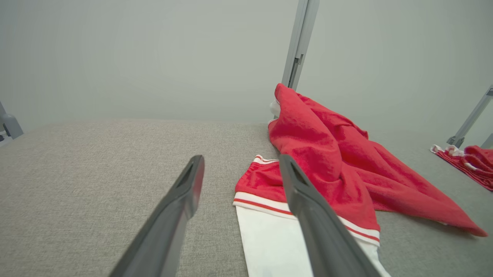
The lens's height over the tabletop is 178 mm.
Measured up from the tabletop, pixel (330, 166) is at 34 mm.
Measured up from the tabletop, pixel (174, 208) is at 119 mm.
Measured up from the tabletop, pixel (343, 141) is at 27 mm.
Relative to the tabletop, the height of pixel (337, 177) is 26 mm.
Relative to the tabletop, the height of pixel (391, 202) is 0 mm.
